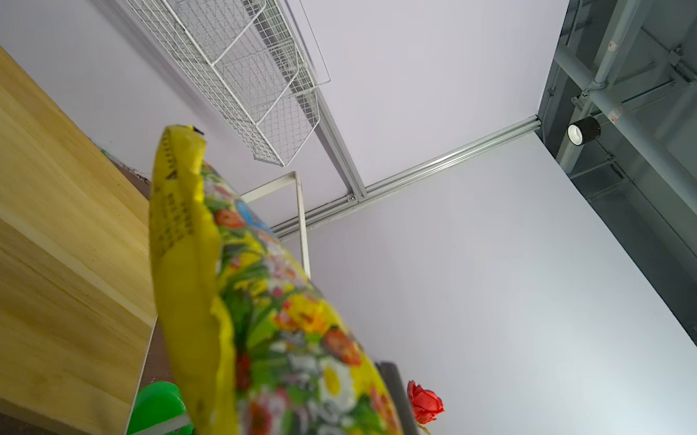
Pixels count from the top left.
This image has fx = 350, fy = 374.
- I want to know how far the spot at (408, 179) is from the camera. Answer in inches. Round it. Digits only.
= 39
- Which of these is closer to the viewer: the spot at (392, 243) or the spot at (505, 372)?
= spot at (505, 372)
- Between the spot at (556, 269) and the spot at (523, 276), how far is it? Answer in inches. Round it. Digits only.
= 3
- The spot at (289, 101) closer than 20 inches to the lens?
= no
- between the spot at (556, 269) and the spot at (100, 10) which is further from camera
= spot at (556, 269)
